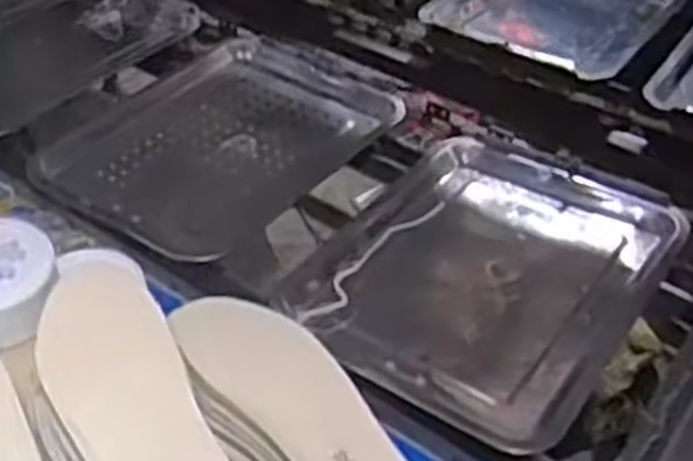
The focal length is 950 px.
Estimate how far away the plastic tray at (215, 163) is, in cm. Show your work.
Edge pixels: (27, 173), (404, 109)
True size: about 41.9 cm
Apparent size = sqrt((404 - 27)^2 + (173 - 109)^2) = 382 px
Depth = focal length * true size / apparent size = 950 * 41.9 / 382 = 104.2 cm
